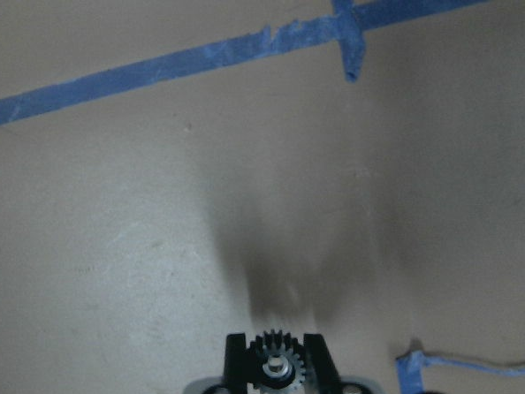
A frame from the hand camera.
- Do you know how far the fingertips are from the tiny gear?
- The distance separating the tiny gear from the fingertips is 1.2cm.
